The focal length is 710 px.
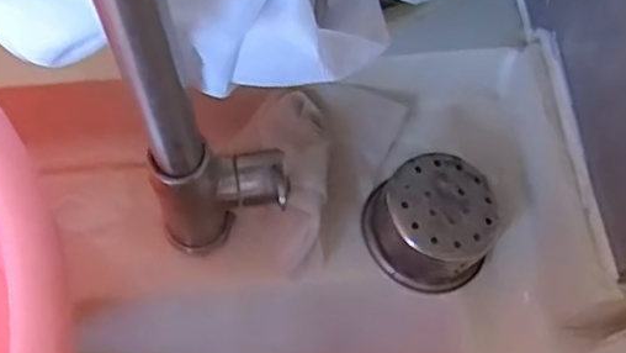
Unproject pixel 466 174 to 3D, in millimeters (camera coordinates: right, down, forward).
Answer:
(85, -1, 394)

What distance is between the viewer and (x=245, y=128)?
42.4cm

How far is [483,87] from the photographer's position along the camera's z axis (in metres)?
0.447

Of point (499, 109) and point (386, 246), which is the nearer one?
point (386, 246)

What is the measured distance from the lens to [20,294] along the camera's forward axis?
27.5 centimetres

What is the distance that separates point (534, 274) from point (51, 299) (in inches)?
10.20

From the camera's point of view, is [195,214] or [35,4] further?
[195,214]

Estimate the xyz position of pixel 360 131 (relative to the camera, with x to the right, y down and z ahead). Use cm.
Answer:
(2.9, -2.8, 43.7)

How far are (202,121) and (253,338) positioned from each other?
24.3 centimetres

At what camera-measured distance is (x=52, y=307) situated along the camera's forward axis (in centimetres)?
28.0

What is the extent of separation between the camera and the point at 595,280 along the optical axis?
35.4 centimetres

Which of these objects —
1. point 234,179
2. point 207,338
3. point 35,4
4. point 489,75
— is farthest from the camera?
point 207,338

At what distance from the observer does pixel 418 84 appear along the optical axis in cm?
44.5

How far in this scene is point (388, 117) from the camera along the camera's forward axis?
438 millimetres

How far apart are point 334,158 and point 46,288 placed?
7.86 inches

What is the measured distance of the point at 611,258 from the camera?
0.346 metres

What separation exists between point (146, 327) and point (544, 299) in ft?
1.058

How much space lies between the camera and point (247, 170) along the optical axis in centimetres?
37.5

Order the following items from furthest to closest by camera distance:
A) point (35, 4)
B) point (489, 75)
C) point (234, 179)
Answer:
point (489, 75)
point (234, 179)
point (35, 4)

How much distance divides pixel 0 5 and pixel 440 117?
27.0cm

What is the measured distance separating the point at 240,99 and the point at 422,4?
0.150m

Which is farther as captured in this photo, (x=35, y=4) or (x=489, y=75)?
(x=489, y=75)

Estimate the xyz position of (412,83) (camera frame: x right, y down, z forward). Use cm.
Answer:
(6.2, -5.8, 44.4)
